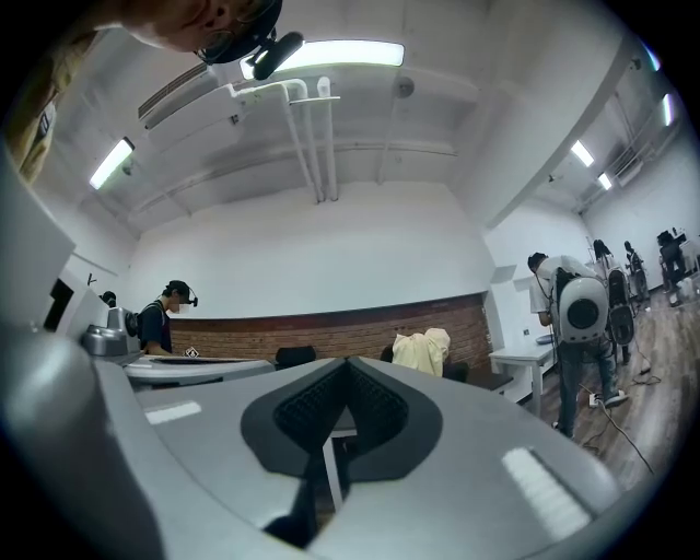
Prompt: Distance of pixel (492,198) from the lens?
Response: 1.40m

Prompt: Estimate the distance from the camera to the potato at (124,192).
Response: I can't see the potato here.

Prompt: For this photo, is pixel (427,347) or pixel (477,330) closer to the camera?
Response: Pixel (427,347)

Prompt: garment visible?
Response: Yes

